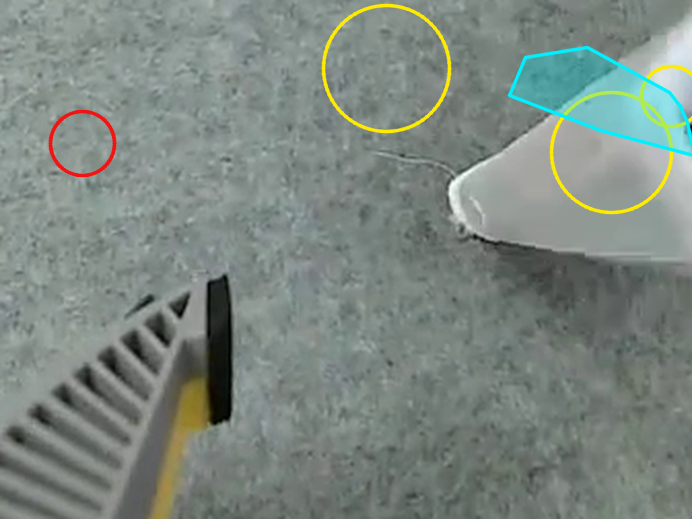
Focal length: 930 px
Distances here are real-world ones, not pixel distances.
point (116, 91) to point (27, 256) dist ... 0.063 m
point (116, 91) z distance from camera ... 0.311 m
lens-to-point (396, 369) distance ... 0.317 m
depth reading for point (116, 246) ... 0.304 m
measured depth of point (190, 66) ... 0.318 m
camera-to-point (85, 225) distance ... 0.303 m
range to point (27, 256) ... 0.298 m
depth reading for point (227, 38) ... 0.322 m
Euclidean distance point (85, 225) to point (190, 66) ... 0.066 m
